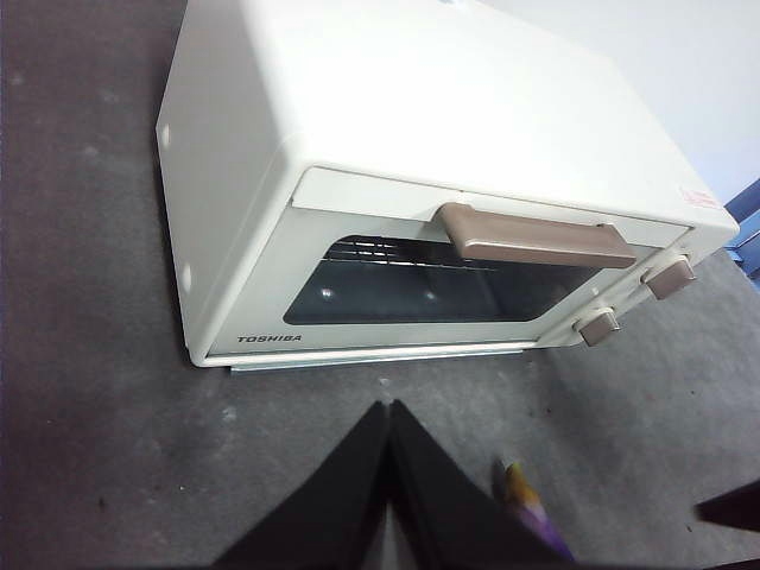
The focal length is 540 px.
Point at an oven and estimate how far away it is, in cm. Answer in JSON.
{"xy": [392, 144], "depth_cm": 23.8}
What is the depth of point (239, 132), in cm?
25.4
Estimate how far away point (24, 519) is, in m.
0.266
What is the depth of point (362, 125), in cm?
23.6
